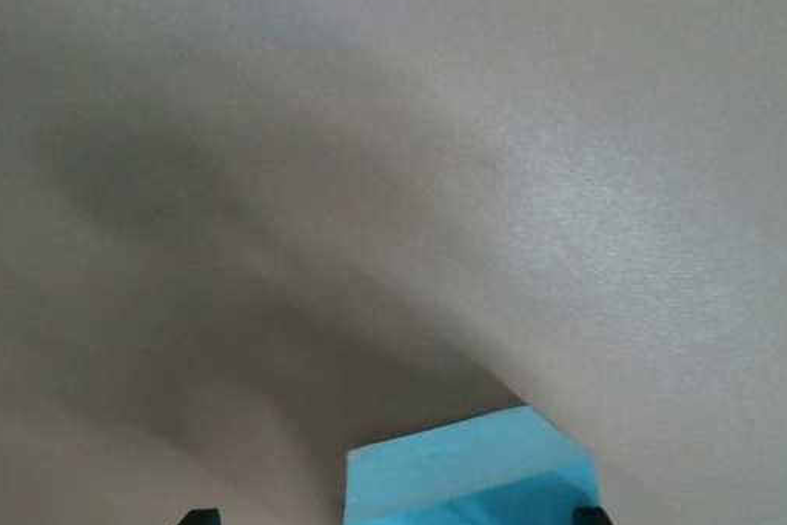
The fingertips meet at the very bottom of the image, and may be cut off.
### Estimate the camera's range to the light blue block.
14.3 cm

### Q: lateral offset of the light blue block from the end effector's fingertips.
1.6 cm right

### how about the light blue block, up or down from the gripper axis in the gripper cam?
up

